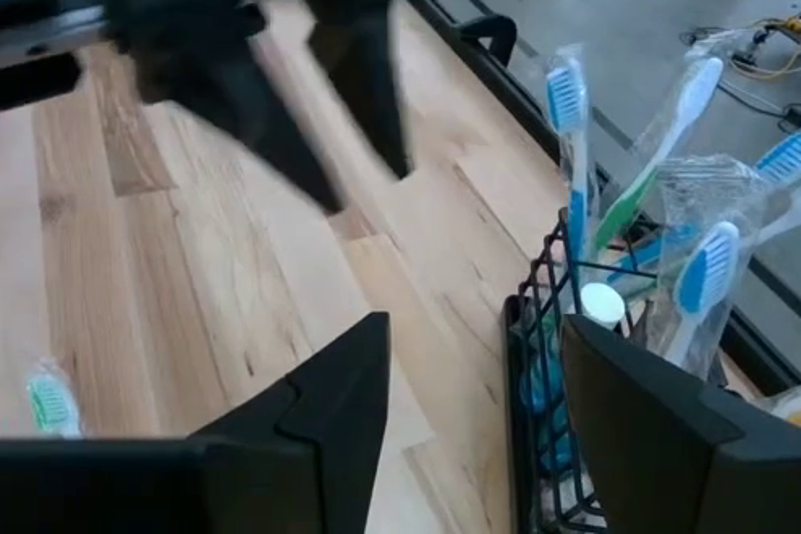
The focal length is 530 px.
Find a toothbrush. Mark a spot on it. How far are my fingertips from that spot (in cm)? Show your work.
Where the fingertips would meet: at (477, 333), depth ≈ 10.9 cm
Toothbrush: at (704, 282), depth ≈ 16.2 cm
Ahead = object depth − fingertip depth = 16.2 − 10.9 = 5.3 cm
Right of the fingertips ≈ 7.6 cm
Down from the fingertips ≈ -0.7 cm
Total distance = √(ahead² + right² + down²) = √(5.3² + 7.6² + (-0.7)²) = 9.3 cm
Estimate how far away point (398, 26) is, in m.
0.608
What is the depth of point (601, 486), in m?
0.085
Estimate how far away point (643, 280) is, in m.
0.272
